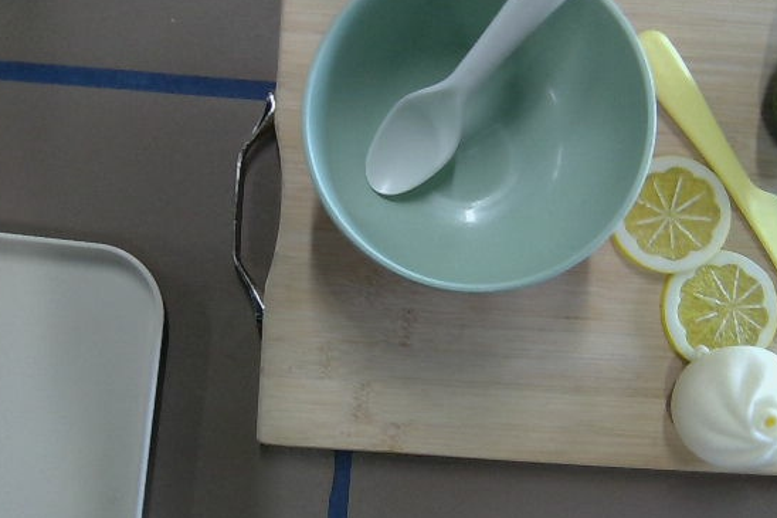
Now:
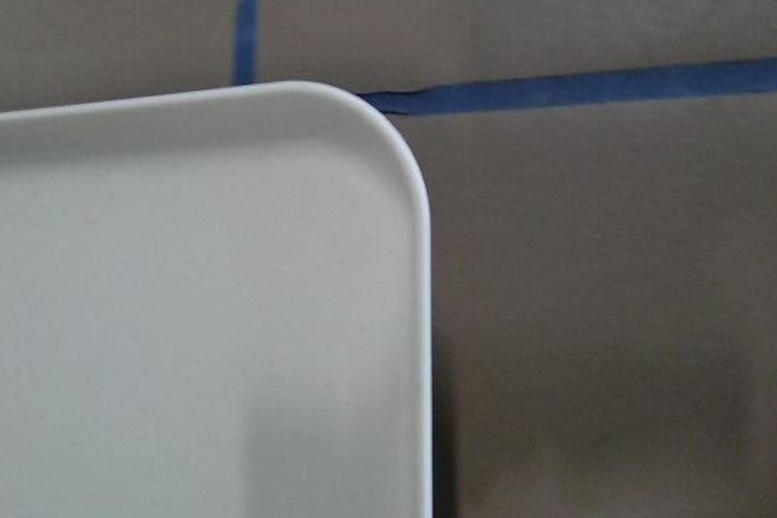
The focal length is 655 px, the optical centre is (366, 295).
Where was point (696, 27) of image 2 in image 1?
out of view
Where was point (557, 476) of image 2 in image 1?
out of view
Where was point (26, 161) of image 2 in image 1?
out of view
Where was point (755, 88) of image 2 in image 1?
out of view
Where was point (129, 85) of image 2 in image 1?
out of view
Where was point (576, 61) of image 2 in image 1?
out of view
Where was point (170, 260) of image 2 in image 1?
out of view
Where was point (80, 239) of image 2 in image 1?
out of view
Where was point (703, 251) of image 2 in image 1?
out of view
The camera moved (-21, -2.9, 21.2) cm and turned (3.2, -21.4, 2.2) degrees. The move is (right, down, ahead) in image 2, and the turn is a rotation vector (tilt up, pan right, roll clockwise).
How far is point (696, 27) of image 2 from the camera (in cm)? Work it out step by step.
Same point in image 1: out of view, so can't triangulate
Depth ≈ 19.9 cm
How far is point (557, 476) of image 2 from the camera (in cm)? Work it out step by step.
Same point in image 1: out of view, so can't triangulate
Depth ≈ 20.7 cm
